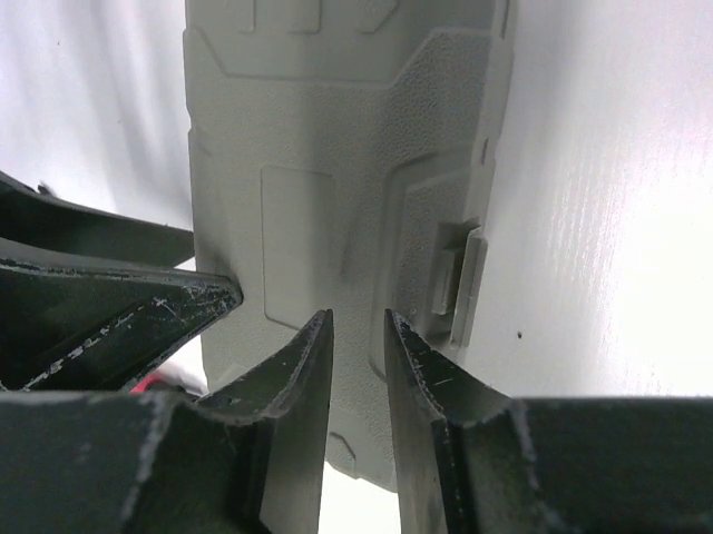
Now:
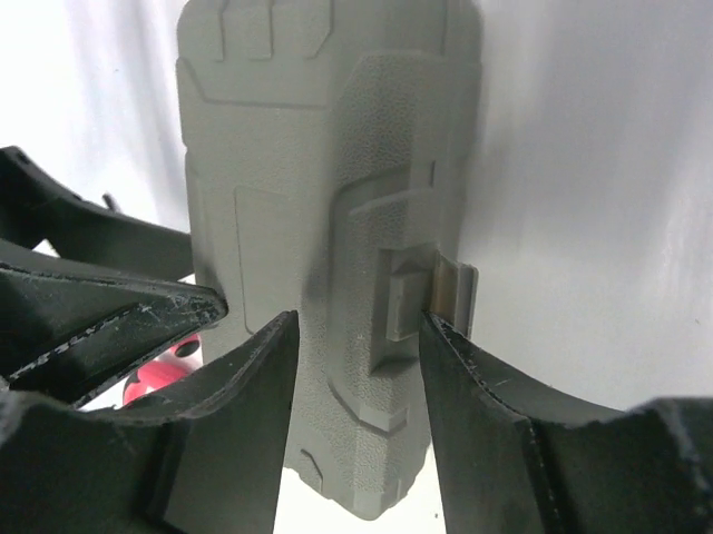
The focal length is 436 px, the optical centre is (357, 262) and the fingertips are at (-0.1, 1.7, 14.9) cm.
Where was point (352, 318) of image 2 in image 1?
[404, 293]
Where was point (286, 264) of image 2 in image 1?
[325, 245]
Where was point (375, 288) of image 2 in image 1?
[431, 263]
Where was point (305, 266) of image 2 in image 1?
[349, 246]
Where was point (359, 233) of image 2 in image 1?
[418, 209]
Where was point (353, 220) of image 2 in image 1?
[412, 197]
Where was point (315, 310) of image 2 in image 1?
[359, 290]
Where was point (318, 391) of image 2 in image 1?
[356, 371]
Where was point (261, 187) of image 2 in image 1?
[298, 166]
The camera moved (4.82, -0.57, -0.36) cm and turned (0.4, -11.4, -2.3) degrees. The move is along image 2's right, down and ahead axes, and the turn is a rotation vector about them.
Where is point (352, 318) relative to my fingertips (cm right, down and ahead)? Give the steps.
In image 1: (404, 293)
Lens distortion: small
Corrected for the turn = (404, 293) rotated by (-0.4, 11.4, 2.3) degrees = (494, 301)
Disparity in x = 494 - 352 = 142 px
Pixels from centre = 494 - 357 = 137 px
Depth = (focal length · move right - pixels from centre · move ahead) / disparity = (436 · 4.82 - 137 · (-0.36)) / 142 = (2101.52 - (-49.32)) / 142 = 2150.84 / 142 = 15.1 cm
Right of the camera = (x - centre x) · depth / focal length = (352 - 357) · 15.1 / 436 = -0.2 cm
Down from the camera = (y - centre y) · depth / focal length = (318 - 262) · 15.1 / 436 = 1.9 cm
Offset = (right, down, depth) - fingertips = (-0.2, 1.9, 15.1) - (-0.1, 1.7, 14.9) = (-0.1, 0.2, 0.2) cm
Between the fingers? yes
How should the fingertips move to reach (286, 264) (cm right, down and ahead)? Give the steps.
In image 1: (325, 245)
Lens distortion: small
Corrected for the turn = (325, 245) rotated by (-0.4, 11.4, 2.3) degrees = (413, 248)
Disparity in x = 413 - 286 = 127 px
Pixels from centre = 413 - 357 = 56 px
Depth = (focal length · move right - pixels from centre · move ahead) / disparity = (436 · 4.82 - 56 · (-0.36)) / 127 = (2101.52 - (-20.16)) / 127 = 2121.68 / 127 = 16.7 cm
Right of the camera = (x - centre x) · depth / focal length = (286 - 357) · 16.7 / 436 = -2.7 cm
Down from the camera = (y - centre y) · depth / focal length = (264 - 262) · 16.7 / 436 = 0.1 cm
Offset = (right, down, depth) - fingertips = (-2.7, 0.1, 16.7) - (-0.1, 1.7, 14.9) = (-2.6, -1.6, 1.8) cm
Between the fingers? no
